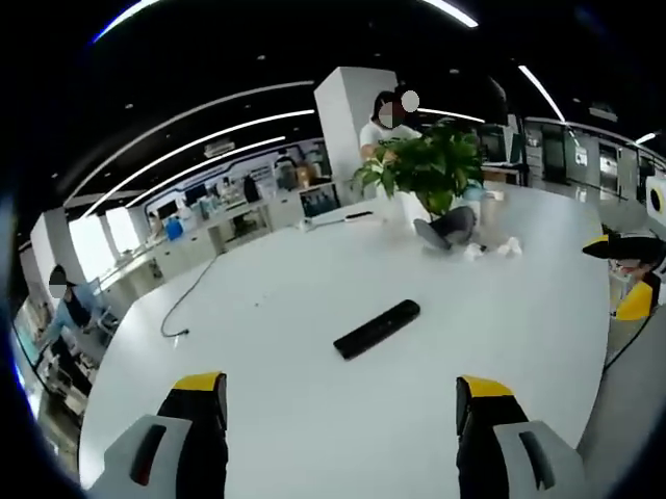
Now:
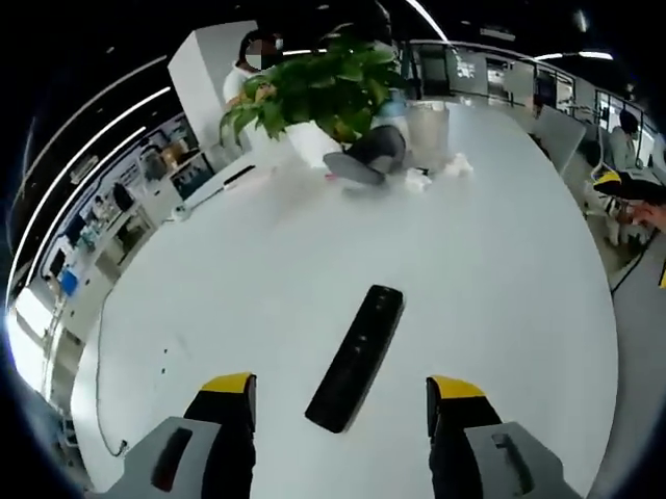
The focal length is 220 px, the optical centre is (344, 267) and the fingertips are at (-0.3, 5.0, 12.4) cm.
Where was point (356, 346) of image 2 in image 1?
[379, 325]
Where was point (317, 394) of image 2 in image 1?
[344, 337]
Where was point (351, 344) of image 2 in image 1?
[377, 322]
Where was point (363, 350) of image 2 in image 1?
[382, 326]
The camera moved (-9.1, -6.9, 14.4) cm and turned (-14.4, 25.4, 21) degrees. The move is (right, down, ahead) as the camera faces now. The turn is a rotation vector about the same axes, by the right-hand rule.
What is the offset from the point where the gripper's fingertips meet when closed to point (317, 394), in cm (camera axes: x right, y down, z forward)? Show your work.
In image 1: (344, 337)
Lens distortion: too large to triangulate
Estimated depth ≈ 17.3 cm
Right of the camera ≈ -2.4 cm
Down from the camera ≈ 11.4 cm
From the fingertips = (right, down, depth) - fingertips = (-2.4, 11.4, 17.3) - (-0.3, 5.0, 12.4) = (-2.1, 6.4, 4.9) cm
If I closed now, would that point be between the fingertips? no
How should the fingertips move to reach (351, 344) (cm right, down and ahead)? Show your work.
In image 1: (377, 322)
Lens distortion: small
Without the rotation = (377, 322) rotated by (14.4, -25.4, -21) degrees = (287, 269)
Parallax in y = 269 - 344 = -75 px
Pixels from centre = 269 - 267 = 2 px
Depth = (focal length × move down - pixels from centre × move ahead) / parallax = (220 × (-6.9) - 2 × 14.4) / (-75) = (-1518 - 28.8) / (-75) = -1546.8 / (-75) = 20.6 cm
Right of the camera ≈ 0.6 cm
Down from the camera ≈ 7.6 cm
From the fingertips = (right, down, depth) - fingertips = (0.6, 7.6, 20.6) - (-0.3, 5.0, 12.4) = (0.9, 2.6, 8.2) cm
If I closed now, would that point be between the fingertips? no
